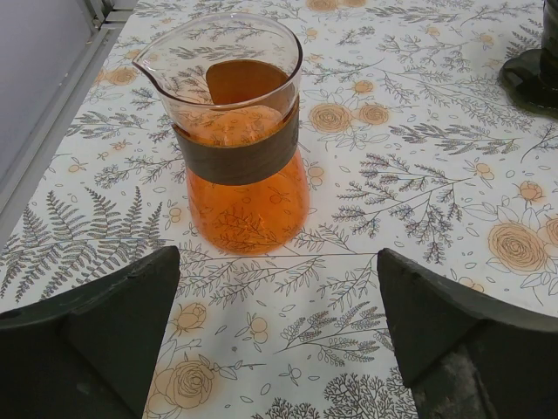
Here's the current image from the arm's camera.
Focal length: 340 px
Q1. Tell me the depth offset from the spot at (142, 387) to the spot at (160, 178). Use millimetres. Roughly is fine. Format: JSON
A1. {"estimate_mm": 170}

Q2. If I'm looking through this camera, how far away is the spot at (386, 225)? Use millimetres. Roughly is fine. Format: JSON
A2. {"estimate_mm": 254}

Q3. I need the depth offset of the spot at (34, 232) relative to the spot at (203, 74), please. Use millimetres. Roughly is fine. Format: JSON
A3. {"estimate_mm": 64}

